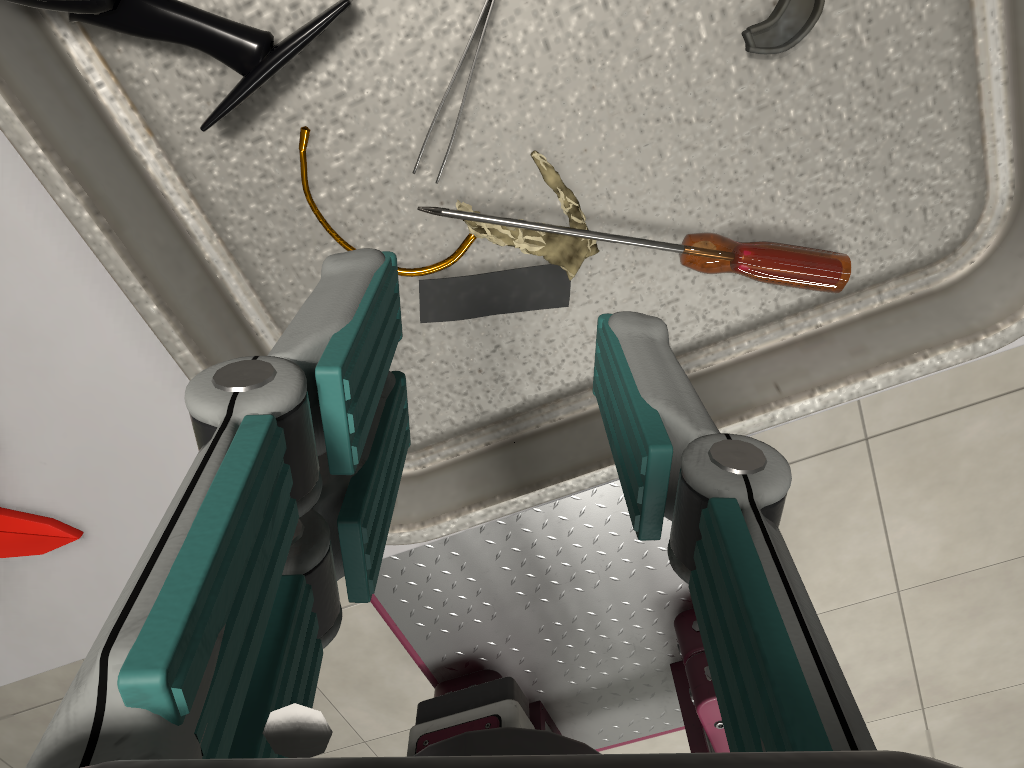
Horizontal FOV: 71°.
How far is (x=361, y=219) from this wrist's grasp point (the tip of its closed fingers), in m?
0.147

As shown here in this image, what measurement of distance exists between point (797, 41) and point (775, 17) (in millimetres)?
10

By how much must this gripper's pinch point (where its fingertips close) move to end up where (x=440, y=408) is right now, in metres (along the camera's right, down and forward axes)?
(-0.027, 0.008, 0.163)

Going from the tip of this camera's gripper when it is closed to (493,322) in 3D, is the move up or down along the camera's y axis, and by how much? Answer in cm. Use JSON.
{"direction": "up", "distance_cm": 2.6}

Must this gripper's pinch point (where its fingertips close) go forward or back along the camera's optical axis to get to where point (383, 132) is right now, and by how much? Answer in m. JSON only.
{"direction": "forward", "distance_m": 0.108}

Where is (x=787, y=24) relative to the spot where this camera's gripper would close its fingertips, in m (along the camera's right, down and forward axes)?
(0.088, -0.115, 0.091)

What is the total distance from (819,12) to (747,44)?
22 millimetres

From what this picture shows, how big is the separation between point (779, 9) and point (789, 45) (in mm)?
11

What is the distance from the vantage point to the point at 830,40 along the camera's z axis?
228mm

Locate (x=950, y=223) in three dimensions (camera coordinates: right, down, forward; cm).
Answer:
(15.8, -5.8, 25.9)

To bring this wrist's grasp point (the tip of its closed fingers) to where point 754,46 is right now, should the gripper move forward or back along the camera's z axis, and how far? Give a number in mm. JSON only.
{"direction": "forward", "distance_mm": 91}

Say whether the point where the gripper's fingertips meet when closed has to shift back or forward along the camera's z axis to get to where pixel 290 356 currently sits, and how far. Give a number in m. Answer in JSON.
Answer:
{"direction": "back", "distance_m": 0.034}

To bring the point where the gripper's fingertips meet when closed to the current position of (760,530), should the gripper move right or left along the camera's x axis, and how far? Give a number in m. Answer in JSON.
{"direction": "right", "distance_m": 0.033}

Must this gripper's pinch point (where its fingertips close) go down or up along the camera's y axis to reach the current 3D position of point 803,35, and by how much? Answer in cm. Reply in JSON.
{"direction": "up", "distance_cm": 11.0}

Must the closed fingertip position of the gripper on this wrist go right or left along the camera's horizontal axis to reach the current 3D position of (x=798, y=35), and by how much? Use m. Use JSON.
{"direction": "right", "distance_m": 0.091}

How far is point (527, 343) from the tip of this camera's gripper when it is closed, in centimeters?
15.0

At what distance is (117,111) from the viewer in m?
0.237

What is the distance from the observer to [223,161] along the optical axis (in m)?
0.245

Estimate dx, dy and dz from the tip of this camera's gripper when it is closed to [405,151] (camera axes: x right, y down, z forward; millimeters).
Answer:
(-34, -82, 111)

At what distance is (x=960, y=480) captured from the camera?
1.284 metres
